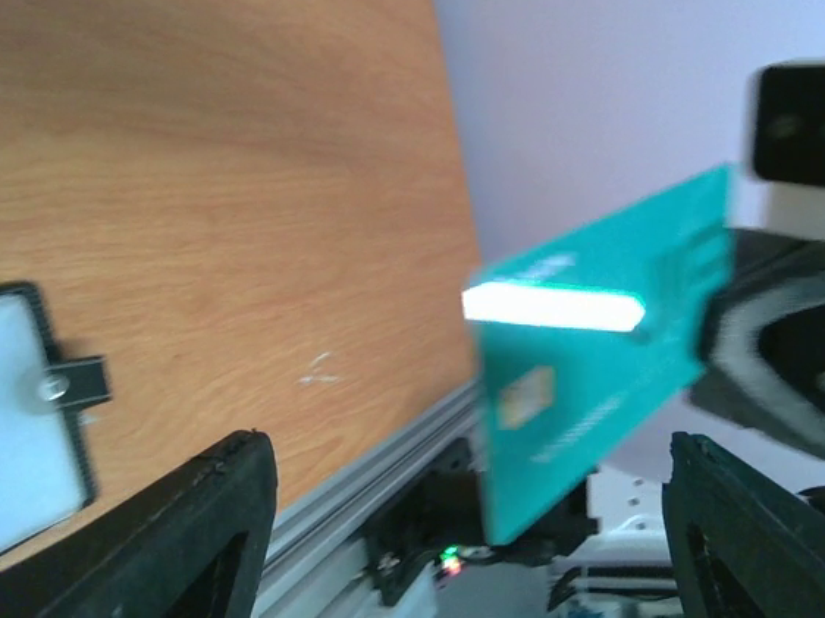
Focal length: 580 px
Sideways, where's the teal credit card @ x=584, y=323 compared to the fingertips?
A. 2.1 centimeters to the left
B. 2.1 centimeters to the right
B

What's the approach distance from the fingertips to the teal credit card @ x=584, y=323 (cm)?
1.7 centimeters

